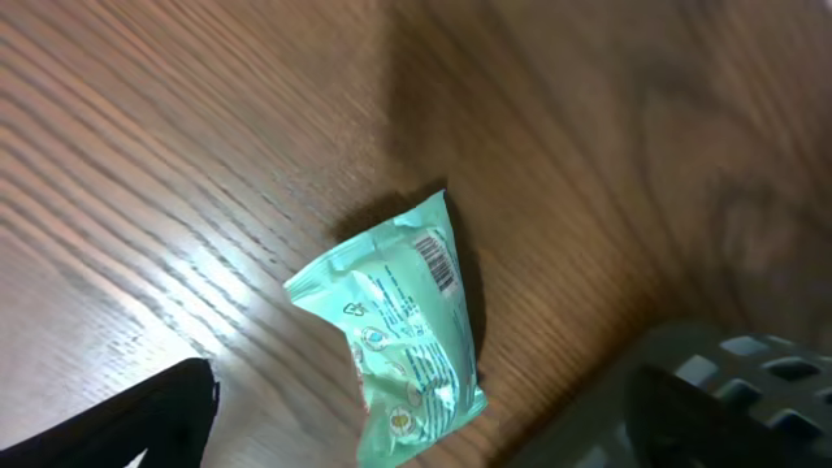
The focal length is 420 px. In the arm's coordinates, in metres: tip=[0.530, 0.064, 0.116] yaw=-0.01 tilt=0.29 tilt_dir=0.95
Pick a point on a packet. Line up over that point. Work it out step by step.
Packet: pixel (380, 286)
Spot straight below the gripper: (382, 270)
Error right in the image ≈ -0.001 m
Error up in the image ≈ -0.007 m
Image right, in the arm's axes = (cos(yaw), sin(yaw)) = (cos(-0.01), sin(-0.01)) = (1.000, -0.010)
Image up, in the arm's axes = (-sin(yaw), cos(yaw)) = (0.010, 1.000)
Move = error right × image right + error up × image up = -0.001 × (1.000, -0.010) + (-0.007) × (0.010, 1.000) = (-0.001, -0.007) m
New position = tip + move = (0.530, 0.064) + (-0.001, -0.007) = (0.529, 0.057) m
Length of the move = √((-0.001)² + (-0.007)²) = 0.007 m
Lined up before moving (within 0.02 m)? 0.007 < 0.02, so yes
